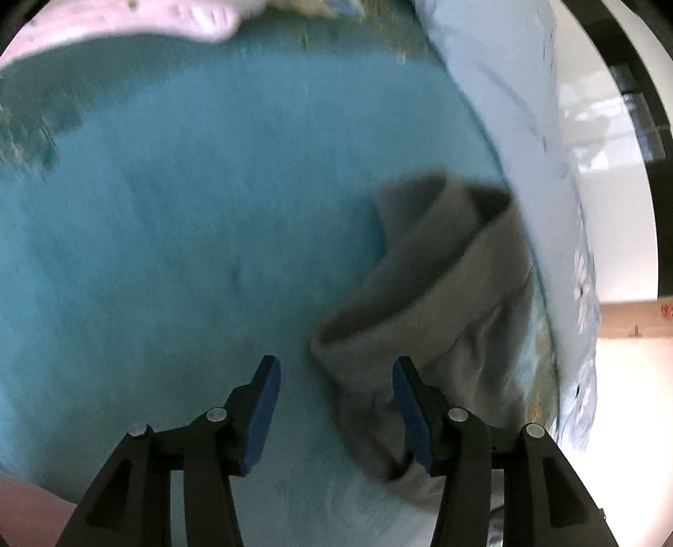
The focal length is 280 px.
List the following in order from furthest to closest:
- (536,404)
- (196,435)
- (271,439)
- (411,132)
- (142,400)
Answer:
1. (536,404)
2. (411,132)
3. (271,439)
4. (142,400)
5. (196,435)

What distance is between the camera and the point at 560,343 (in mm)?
447

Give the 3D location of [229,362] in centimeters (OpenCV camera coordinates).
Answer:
(-5.8, 4.7, 13.4)

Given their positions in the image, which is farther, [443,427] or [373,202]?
[373,202]

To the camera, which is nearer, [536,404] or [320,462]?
[320,462]

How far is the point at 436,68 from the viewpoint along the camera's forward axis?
1.073ft

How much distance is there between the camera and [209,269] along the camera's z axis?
0.135m

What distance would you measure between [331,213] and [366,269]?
0.152 feet

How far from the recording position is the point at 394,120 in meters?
0.238

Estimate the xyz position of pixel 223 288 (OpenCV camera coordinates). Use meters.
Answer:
(-0.061, 0.008, 0.138)

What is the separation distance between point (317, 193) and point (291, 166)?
0.085 ft

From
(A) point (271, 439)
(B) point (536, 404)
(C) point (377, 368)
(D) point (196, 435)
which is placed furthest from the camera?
(B) point (536, 404)

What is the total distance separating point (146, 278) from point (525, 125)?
1.940 feet

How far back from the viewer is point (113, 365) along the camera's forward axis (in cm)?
9.7

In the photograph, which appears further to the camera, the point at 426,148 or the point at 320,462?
the point at 426,148

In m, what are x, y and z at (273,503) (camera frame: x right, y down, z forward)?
(-0.042, 0.150, 0.129)

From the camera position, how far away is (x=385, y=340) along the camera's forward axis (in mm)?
160

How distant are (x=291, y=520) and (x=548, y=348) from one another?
22.55 inches

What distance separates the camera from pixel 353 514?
159 millimetres

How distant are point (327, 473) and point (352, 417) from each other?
4.7 cm

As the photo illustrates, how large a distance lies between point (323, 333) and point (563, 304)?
555 millimetres

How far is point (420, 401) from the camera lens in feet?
0.269

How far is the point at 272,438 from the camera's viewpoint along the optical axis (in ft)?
0.458
